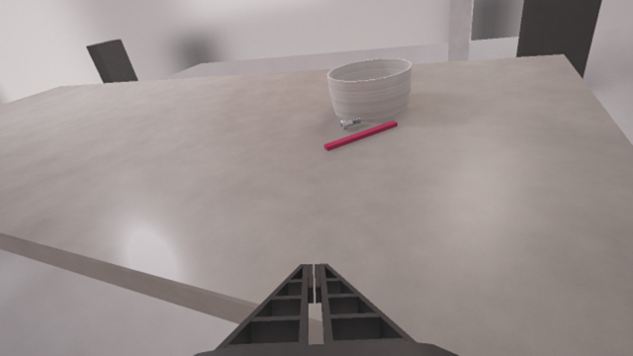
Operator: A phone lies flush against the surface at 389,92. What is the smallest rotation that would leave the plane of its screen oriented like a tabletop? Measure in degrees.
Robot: 87°
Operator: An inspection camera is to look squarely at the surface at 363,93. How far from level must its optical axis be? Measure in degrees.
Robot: 2°
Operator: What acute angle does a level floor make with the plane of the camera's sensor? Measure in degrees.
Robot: 60°
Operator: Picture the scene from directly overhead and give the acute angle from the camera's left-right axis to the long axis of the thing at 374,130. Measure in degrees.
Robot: 26°
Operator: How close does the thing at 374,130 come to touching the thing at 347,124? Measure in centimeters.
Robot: 2.8 centimeters
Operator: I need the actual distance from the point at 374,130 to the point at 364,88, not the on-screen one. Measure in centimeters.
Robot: 5.9 centimeters
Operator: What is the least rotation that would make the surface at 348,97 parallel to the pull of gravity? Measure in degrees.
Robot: 4°
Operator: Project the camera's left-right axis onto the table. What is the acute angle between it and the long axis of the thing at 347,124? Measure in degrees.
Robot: 20°
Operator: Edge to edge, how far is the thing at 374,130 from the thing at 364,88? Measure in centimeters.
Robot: 2.4 centimeters
